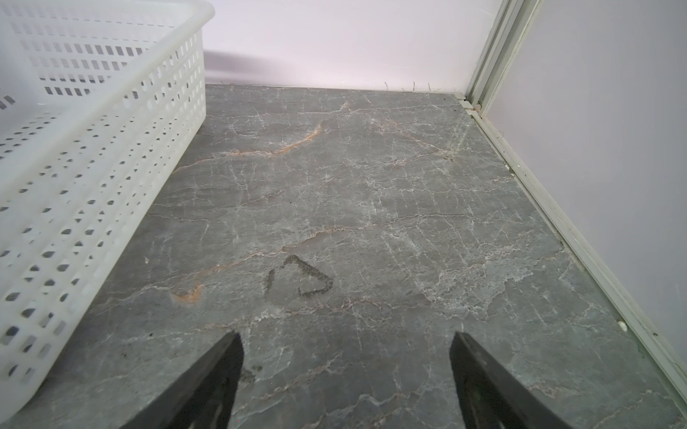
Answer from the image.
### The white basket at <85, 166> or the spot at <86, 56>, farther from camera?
spot at <86, 56>

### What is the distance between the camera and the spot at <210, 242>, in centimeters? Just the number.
19.1

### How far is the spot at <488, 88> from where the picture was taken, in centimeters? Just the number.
39.8

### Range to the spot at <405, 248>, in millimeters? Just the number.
204

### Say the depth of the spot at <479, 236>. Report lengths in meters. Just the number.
0.220

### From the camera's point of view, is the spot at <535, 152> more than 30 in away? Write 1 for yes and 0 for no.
0

